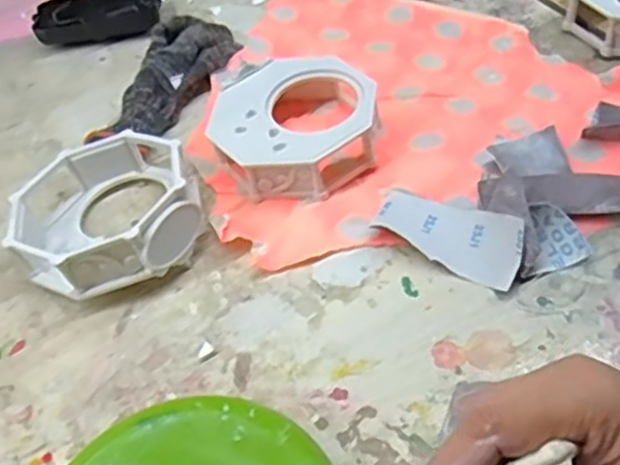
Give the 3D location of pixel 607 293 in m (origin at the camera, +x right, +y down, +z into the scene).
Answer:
(0.175, 0.036, 0.418)

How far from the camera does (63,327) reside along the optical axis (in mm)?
452

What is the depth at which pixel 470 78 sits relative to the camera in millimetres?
559

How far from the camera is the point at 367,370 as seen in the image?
404 mm

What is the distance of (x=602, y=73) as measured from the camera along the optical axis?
1.766 feet

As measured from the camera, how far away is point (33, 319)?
45.9cm

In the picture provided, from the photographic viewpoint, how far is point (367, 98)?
0.505 metres

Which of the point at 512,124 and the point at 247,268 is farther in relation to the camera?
the point at 512,124

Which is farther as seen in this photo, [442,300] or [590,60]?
[590,60]

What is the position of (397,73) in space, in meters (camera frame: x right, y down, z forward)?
(0.070, -0.127, 0.577)

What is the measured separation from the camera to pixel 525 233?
427 mm

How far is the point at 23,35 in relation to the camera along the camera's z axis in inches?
26.81

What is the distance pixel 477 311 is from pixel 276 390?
125 millimetres

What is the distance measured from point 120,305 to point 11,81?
28.3cm

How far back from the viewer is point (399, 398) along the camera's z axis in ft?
1.280

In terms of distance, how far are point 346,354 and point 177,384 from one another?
0.097 m

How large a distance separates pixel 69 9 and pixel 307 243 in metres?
0.351

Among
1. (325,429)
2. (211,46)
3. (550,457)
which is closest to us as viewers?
(550,457)

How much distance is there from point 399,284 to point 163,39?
30.2cm

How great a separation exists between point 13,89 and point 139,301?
27.6 centimetres

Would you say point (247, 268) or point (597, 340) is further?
point (247, 268)

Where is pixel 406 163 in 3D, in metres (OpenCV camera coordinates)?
(0.067, -0.048, 0.502)

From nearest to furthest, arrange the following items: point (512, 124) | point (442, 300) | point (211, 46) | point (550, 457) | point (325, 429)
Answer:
point (550, 457), point (325, 429), point (442, 300), point (512, 124), point (211, 46)
